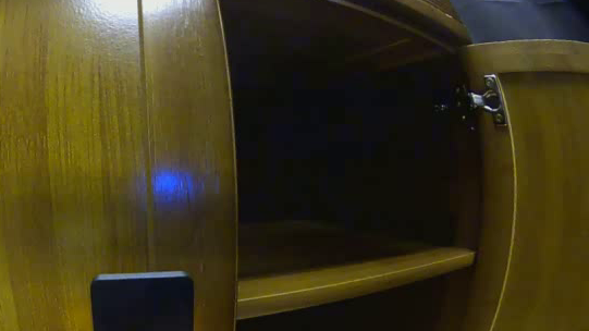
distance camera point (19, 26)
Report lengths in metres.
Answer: 0.105 metres
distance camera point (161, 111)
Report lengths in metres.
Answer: 0.134 metres
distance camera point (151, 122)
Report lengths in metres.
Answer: 0.131 metres
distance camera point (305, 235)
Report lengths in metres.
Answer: 0.356 metres
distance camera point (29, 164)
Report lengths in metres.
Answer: 0.105 metres
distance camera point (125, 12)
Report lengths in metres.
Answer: 0.129 metres
